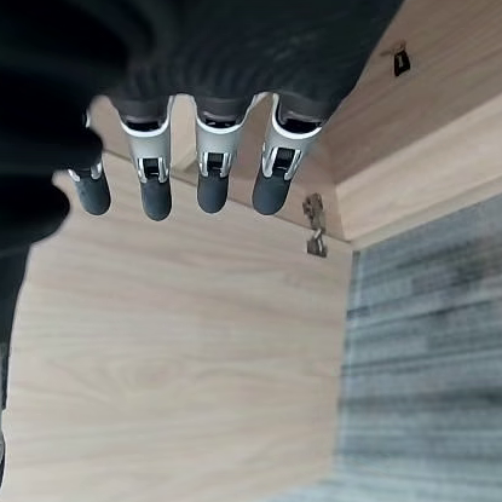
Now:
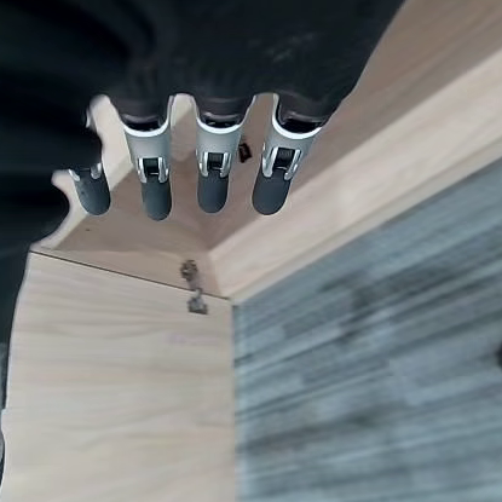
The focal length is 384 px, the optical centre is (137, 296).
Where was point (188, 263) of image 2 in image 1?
[312, 197]
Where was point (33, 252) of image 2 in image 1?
hidden
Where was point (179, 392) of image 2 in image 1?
[285, 337]
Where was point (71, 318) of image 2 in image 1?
[188, 248]
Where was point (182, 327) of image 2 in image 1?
[298, 268]
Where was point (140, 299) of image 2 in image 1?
[258, 235]
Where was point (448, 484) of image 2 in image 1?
out of view
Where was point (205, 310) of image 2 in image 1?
[323, 252]
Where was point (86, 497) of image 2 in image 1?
[187, 422]
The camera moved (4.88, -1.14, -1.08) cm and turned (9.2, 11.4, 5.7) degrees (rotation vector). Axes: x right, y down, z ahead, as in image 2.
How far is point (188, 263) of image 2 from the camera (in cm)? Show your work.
Match in image 1: (312, 197)
Lens distortion: small
With the camera's turn undone = (312, 197) rotated by (-9.2, -11.4, -5.7) degrees = (216, 253)
Disparity in x = 216 - 188 = 28 px
Pixels from centre = 216 - 137 = 79 px
Depth = (focal length × move right - pixels from centre × move ahead) / disparity = (384 × 4.88 - 79 × (-1.08)) / 28 = (1873.92 - (-85.32)) / 28 = 1959.24 / 28 = 70.0 cm
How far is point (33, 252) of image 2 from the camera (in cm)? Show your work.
Match in image 1: hidden, so can't triangulate
Depth by eye ≈ 46.2 cm
